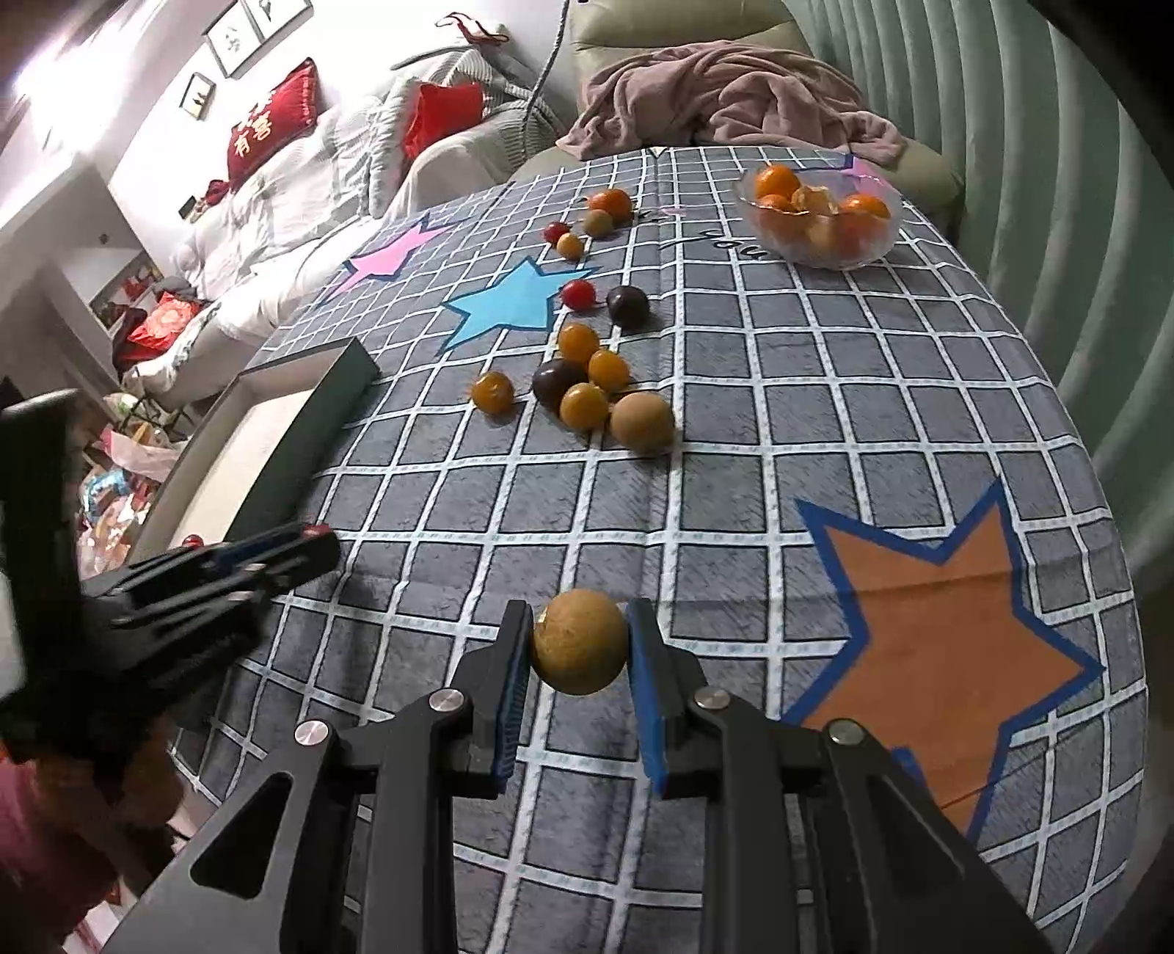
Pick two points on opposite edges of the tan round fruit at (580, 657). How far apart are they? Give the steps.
Physical size: about 2.7 cm
Edge pixels: (580, 588), (580, 696)
Size in the image = 696 - 588 = 108 px
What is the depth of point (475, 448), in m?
0.227
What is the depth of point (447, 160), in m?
0.760
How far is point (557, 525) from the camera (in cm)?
18.6
